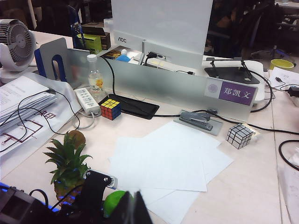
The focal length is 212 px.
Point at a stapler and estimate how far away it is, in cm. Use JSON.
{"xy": [197, 121], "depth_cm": 85.4}
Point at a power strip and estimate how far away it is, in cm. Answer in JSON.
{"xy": [88, 101], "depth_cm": 91.1}
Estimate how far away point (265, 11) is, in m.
1.492
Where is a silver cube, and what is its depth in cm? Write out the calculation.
Pixel: (240, 136)
Opposite edges: (229, 128), (249, 142)
Size in pixels = √((249 − 229)² + (142 − 128)²) = 24 px
Actual size ≈ 8.7 cm
Depth = focal length × actual size ÷ size in pixels = 212 × 8.7 ÷ 24 = 76.8 cm
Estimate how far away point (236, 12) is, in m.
3.027
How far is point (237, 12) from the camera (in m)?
3.029
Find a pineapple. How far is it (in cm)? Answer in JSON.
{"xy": [68, 163], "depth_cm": 45.5}
